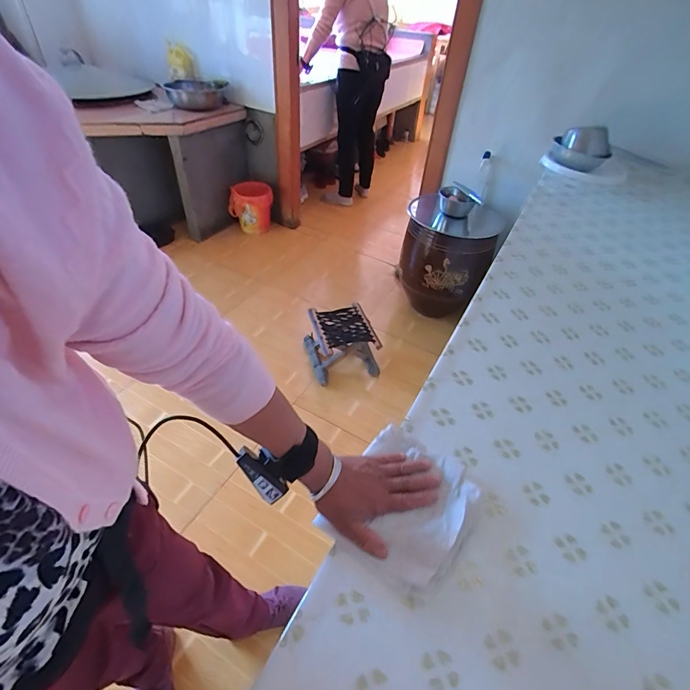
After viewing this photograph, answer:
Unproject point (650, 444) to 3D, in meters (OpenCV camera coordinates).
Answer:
(0.463, 0.150, 0.587)

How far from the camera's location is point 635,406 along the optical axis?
2.096ft

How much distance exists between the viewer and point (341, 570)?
431 millimetres

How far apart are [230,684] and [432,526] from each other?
86.7cm

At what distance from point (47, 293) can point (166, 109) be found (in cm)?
247.4

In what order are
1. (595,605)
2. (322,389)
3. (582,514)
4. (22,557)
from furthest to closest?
(322,389) > (582,514) > (595,605) > (22,557)

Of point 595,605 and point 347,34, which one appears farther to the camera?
point 347,34

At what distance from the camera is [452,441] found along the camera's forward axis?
22.25 inches

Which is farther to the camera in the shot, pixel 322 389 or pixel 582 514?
pixel 322 389

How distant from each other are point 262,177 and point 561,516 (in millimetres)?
2415

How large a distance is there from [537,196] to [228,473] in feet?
4.48

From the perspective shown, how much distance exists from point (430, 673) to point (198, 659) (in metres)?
0.89

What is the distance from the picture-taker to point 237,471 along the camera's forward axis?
1.30 metres

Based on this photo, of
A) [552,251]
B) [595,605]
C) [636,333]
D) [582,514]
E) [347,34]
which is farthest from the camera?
[347,34]

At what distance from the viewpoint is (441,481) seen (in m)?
0.51

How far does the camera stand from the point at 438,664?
381 millimetres

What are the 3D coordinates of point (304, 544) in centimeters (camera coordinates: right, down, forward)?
(-12.3, 60.1, 116.8)

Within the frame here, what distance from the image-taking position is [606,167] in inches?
58.20

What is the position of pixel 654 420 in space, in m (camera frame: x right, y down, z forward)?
(0.500, 0.122, 0.625)

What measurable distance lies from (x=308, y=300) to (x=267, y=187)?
2.490 feet

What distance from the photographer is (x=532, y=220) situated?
114.3 cm

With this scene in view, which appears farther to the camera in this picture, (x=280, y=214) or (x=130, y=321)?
(x=280, y=214)

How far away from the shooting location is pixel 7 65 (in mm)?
151
